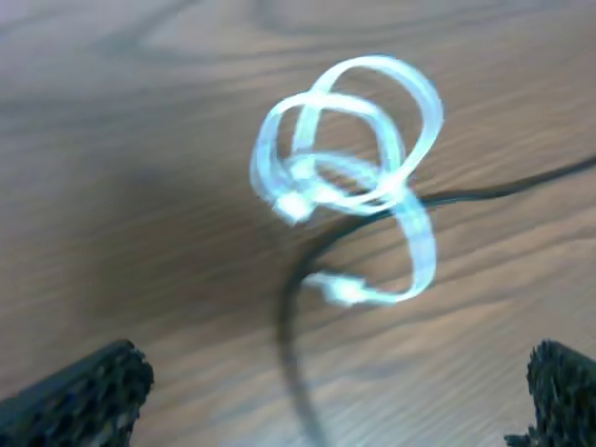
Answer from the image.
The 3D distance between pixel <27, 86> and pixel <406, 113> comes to 22.6 cm.
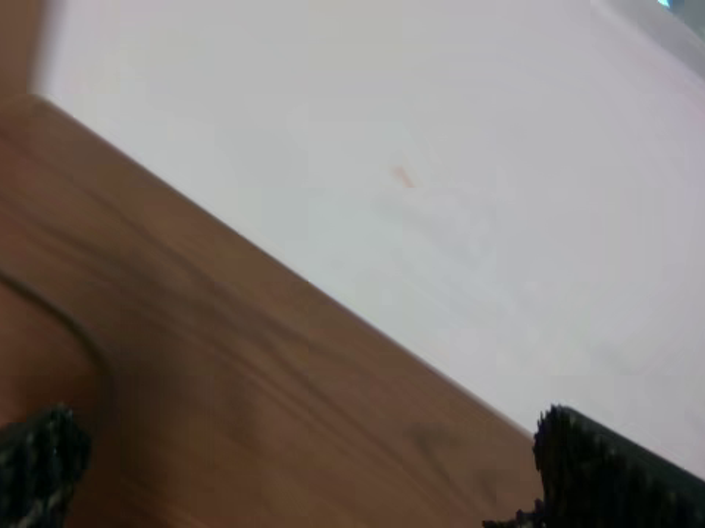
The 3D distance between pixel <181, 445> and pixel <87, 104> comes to 35.5 cm.
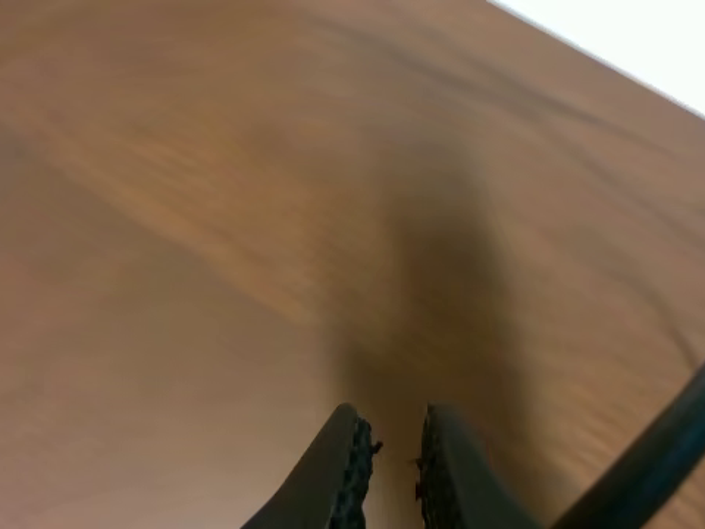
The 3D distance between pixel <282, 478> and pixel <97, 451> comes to 9.5 cm.
